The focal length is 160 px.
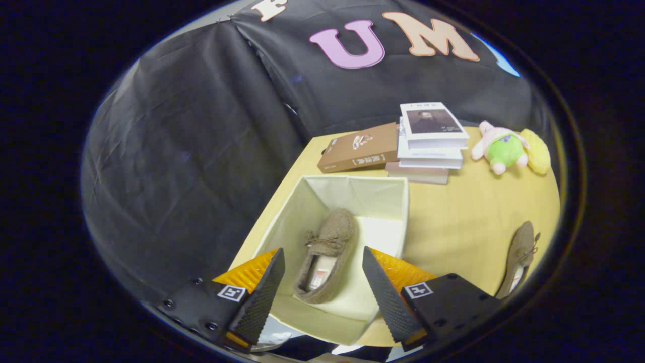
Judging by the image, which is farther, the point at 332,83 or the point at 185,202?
the point at 332,83

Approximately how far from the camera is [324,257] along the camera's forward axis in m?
0.314

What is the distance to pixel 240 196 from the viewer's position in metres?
0.650

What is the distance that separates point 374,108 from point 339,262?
0.754 meters

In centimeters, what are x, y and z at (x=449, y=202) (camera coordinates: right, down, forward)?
(28.8, 4.0, 31.0)

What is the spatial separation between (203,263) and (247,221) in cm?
31.8

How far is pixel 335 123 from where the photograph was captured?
0.831m

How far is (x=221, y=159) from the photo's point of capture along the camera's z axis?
0.564 m

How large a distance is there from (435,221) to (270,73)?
3.265ft

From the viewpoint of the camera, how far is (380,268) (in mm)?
101

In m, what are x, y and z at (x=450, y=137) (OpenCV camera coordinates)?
(0.297, -0.137, 0.297)

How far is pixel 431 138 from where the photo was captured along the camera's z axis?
32.2 centimetres

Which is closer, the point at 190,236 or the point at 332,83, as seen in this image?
the point at 190,236

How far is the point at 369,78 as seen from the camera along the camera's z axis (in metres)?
0.565

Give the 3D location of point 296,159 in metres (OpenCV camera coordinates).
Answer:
(-0.173, -0.187, 0.911)

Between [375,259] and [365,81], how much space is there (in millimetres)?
787

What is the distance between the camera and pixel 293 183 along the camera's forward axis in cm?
61.0

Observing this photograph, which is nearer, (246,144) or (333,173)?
(333,173)

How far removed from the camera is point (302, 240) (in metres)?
0.309

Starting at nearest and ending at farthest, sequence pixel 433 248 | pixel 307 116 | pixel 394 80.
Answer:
pixel 433 248
pixel 394 80
pixel 307 116

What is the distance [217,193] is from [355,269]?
0.586 meters

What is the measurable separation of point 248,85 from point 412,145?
0.772 m

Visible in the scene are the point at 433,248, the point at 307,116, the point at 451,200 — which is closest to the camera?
the point at 433,248
